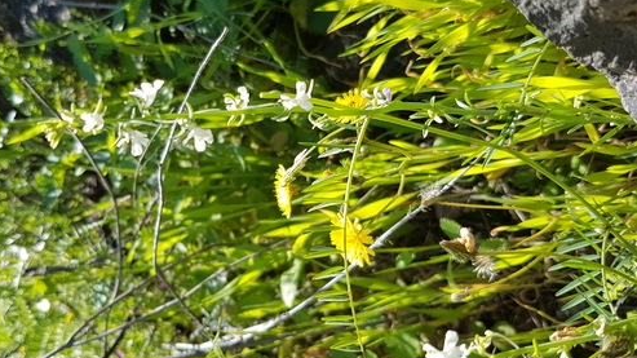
1. Work out whether the white flower seen at x=447, y=352 or the spot at x=478, y=34 is the more distant one.
spot at x=478, y=34
2. Please estimate how far the spot at x=82, y=184 lies from the yellow dandelion-like flower seen at x=352, y=241. In inches, please. No need to be exact.
14
3. depth check: the spot at x=3, y=199 vs the yellow dandelion-like flower seen at x=352, y=241, which is farther
spot at x=3, y=199
4. Say the depth of the spot at x=73, y=23. In inches, please. No need to be exact.
27
